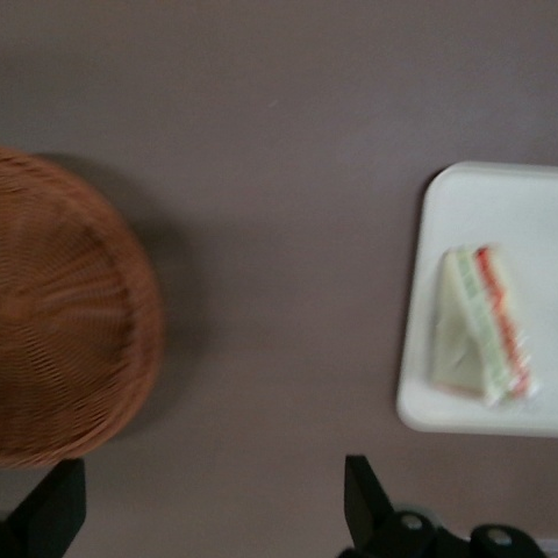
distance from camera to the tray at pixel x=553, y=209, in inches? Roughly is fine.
approximately 17 in
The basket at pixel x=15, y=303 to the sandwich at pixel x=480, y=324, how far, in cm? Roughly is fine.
approximately 45 cm
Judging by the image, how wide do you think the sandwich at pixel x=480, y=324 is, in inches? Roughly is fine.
approximately 3 in
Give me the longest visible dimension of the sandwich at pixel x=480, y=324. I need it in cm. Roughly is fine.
approximately 16 cm
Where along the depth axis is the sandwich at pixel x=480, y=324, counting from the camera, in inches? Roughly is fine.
approximately 17 in
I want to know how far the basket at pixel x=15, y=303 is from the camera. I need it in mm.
approximately 431 mm
